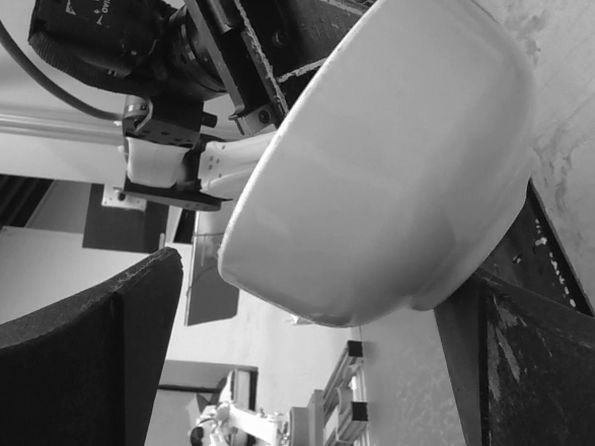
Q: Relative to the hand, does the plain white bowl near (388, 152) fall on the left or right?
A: right
